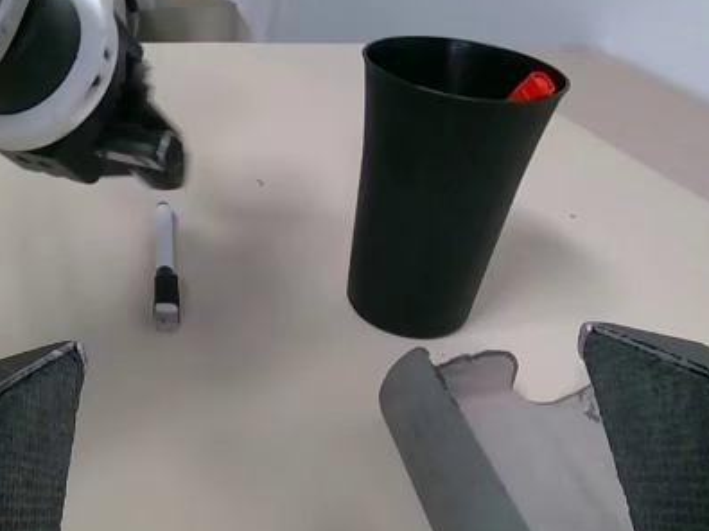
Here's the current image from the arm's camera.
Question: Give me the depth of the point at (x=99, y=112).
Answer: The camera is 24.5 cm from the point at (x=99, y=112).

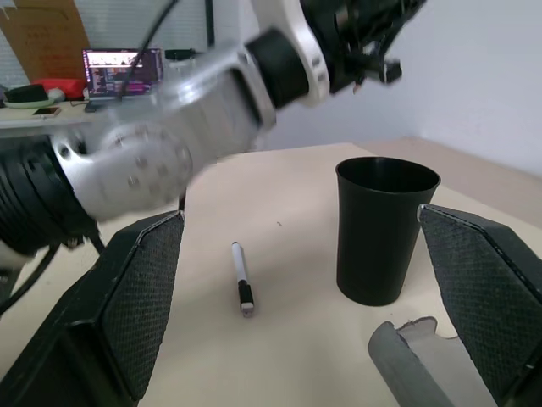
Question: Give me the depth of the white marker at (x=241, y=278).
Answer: The camera is 31.0 cm from the white marker at (x=241, y=278).

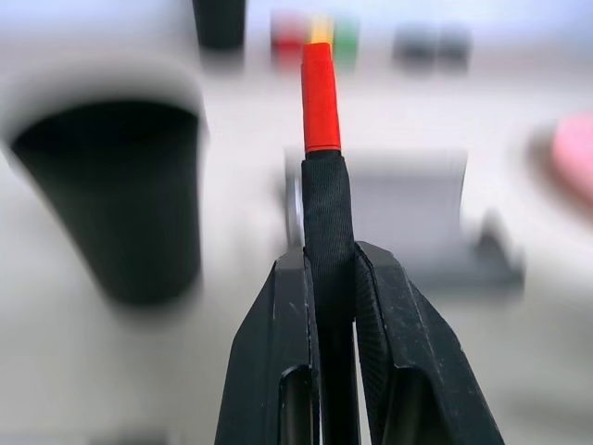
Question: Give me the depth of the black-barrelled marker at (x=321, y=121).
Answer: The camera is 11.2 cm from the black-barrelled marker at (x=321, y=121).

